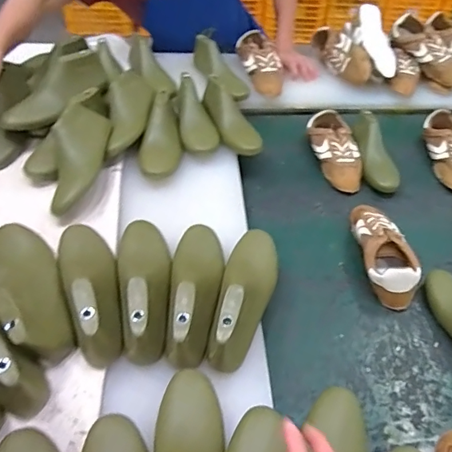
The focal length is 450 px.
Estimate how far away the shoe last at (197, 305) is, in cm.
67.2
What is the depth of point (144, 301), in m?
0.632
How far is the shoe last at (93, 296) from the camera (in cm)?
66.9
